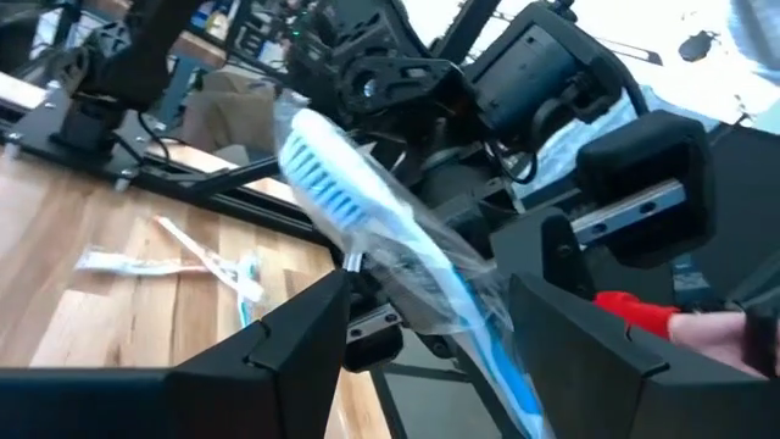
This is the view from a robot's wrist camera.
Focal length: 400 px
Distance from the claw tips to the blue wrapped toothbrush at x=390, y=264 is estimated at 0.016 m.
